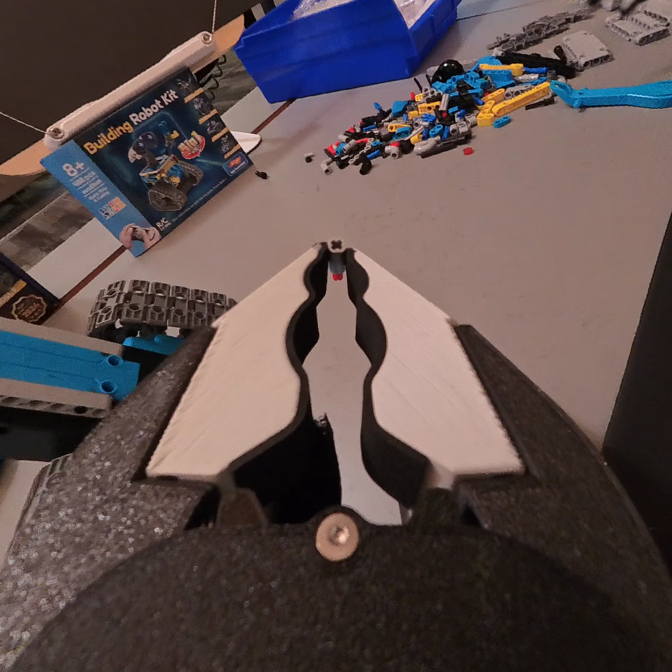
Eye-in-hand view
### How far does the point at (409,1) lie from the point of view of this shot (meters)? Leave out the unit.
0.502

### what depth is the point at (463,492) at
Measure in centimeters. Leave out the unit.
6.5

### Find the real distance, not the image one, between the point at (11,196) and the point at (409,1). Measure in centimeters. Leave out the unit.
455.4

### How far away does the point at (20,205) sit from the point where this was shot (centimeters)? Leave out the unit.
350.5

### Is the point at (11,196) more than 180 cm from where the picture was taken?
Yes.

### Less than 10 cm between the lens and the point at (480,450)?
Yes.

